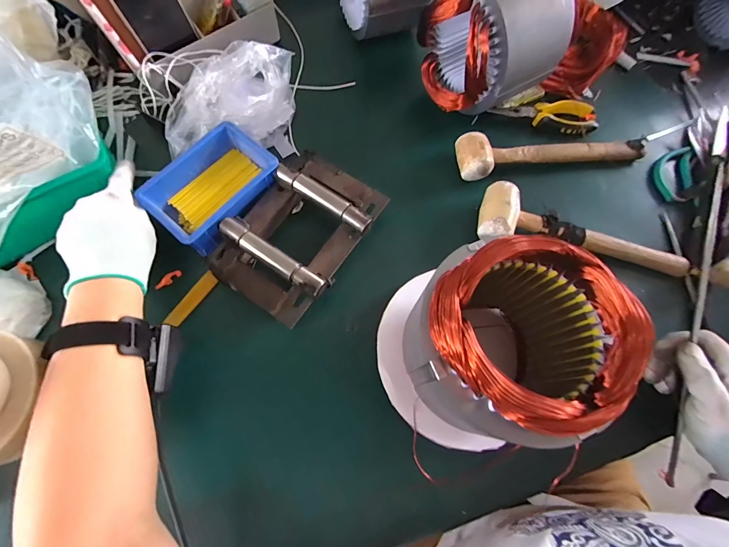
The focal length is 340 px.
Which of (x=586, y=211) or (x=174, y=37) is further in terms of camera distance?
(x=174, y=37)

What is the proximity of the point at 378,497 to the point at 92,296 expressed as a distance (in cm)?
33.2

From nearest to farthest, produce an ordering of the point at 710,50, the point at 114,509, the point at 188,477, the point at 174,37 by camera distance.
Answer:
the point at 114,509
the point at 188,477
the point at 174,37
the point at 710,50

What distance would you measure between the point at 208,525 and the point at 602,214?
24.49 inches

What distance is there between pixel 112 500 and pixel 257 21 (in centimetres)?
58.8

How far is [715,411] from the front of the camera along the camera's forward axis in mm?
309

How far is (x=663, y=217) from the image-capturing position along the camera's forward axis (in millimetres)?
459

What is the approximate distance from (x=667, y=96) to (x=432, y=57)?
421 mm

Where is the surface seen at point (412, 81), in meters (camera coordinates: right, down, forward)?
(0.076, -0.306, 0.533)

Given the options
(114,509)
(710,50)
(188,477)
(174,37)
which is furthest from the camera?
(710,50)

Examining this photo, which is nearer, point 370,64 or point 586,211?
point 586,211

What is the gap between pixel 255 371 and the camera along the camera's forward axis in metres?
0.378

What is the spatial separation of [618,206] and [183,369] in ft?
2.013

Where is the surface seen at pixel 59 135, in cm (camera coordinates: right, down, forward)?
(-34.1, -15.5, 37.6)

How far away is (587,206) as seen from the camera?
0.496 metres

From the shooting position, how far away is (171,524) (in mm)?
306

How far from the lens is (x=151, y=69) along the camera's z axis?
44.7cm

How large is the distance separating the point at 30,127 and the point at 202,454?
1.286 feet

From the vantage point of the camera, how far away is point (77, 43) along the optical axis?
0.473 metres

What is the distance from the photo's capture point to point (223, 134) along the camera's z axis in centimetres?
42.9

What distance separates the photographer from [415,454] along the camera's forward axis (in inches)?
13.66

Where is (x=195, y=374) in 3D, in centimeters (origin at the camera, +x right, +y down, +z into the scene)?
(-18.2, 10.8, 36.1)

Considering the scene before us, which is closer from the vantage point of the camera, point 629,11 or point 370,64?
point 370,64
